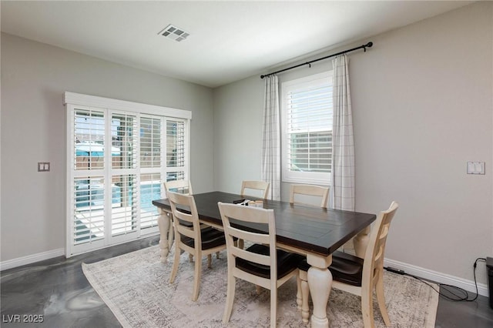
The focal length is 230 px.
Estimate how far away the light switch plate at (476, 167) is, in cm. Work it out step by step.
Edges: (466, 168), (485, 168)
Physical size ≈ 16.9 cm
Size in the image = 485 - 466 = 19 px
Depth = focal length × physical size / size in the image = 230 × 16.9 / 19 = 204.6 cm
